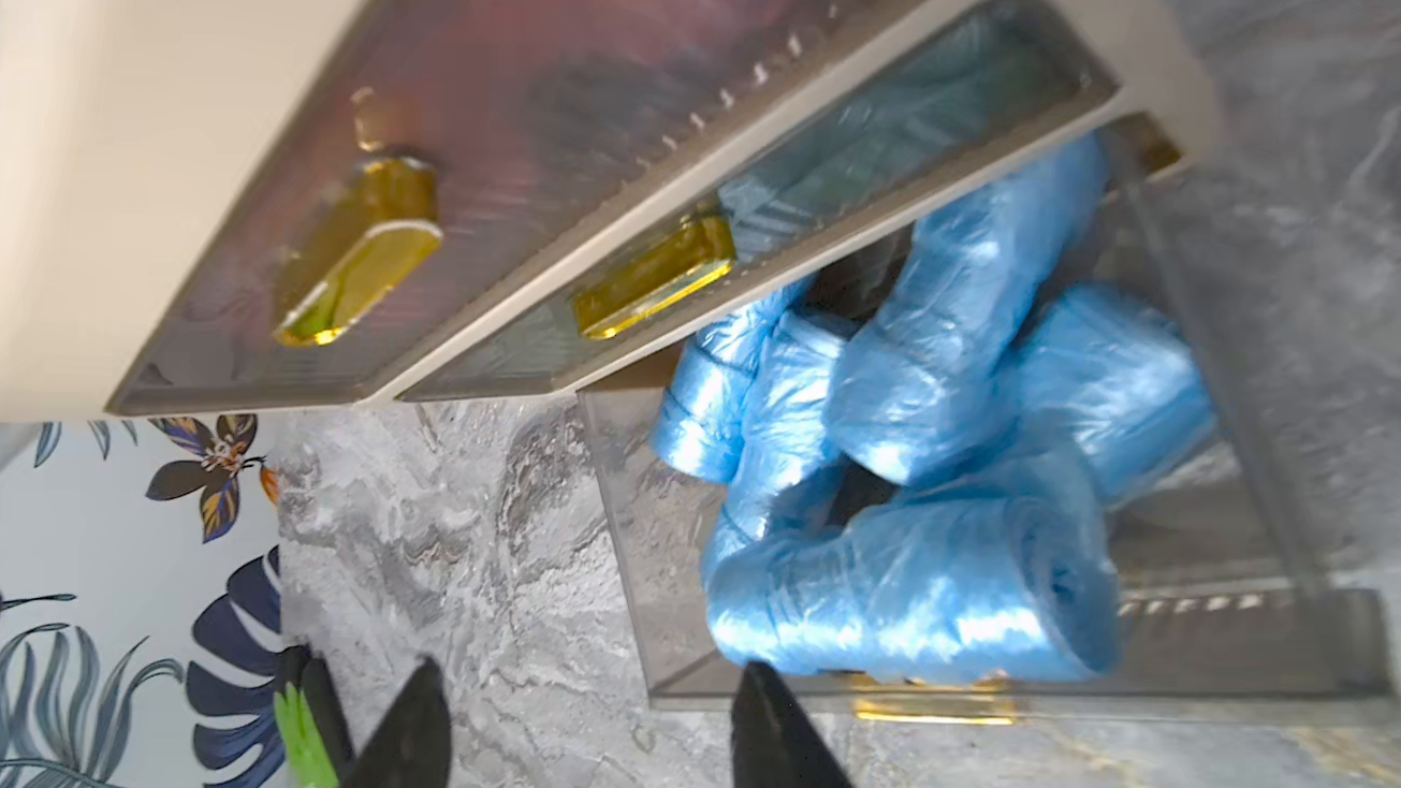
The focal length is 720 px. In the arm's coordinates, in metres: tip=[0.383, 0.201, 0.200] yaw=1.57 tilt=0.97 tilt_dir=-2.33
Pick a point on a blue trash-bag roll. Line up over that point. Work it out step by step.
Blue trash-bag roll: at (918, 400)
Going straight down, the gripper lands at: (939, 579)
Gap right in the image: about -0.009 m
Gap up in the image: about 0.039 m
Image right, in the arm's axes = (cos(yaw), sin(yaw)) = (cos(1.57), sin(1.57)) = (0.001, 1.000)
Image up, in the arm's axes = (-sin(yaw), cos(yaw)) = (-1.000, 0.001)
Move = gap right * image right + gap up * image up = -0.009 * (0.001, 1.000) + 0.039 * (-1.000, 0.001) = (-0.039, -0.009) m
Goal = tip + move = (0.383, 0.201) + (-0.039, -0.009) = (0.344, 0.192) m
Distance to move = sqrt((-0.039)^2 + (-0.009)^2) = 0.040 m
Lined up before the move (within 0.02 m)? 0.040 >= 0.02, so no
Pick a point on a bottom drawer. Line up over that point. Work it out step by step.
Bottom drawer: at (1246, 642)
Going straight down, the gripper lands at: (939, 579)
Gap right in the image: about 0.045 m
Gap up in the image: about -0.019 m
Image right, in the arm's axes = (cos(yaw), sin(yaw)) = (cos(1.57), sin(1.57)) = (0.001, 1.000)
Image up, in the arm's axes = (-sin(yaw), cos(yaw)) = (-1.000, 0.001)
Move = gap right * image right + gap up * image up = 0.045 * (0.001, 1.000) + (-0.019) * (-1.000, 0.001) = (0.019, 0.045) m
Goal = tip + move = (0.383, 0.201) + (0.019, 0.045) = (0.402, 0.246) m
Distance to move = sqrt(0.019^2 + 0.045^2) = 0.049 m
Lined up before the move (within 0.02 m)? 0.049 >= 0.02, so no
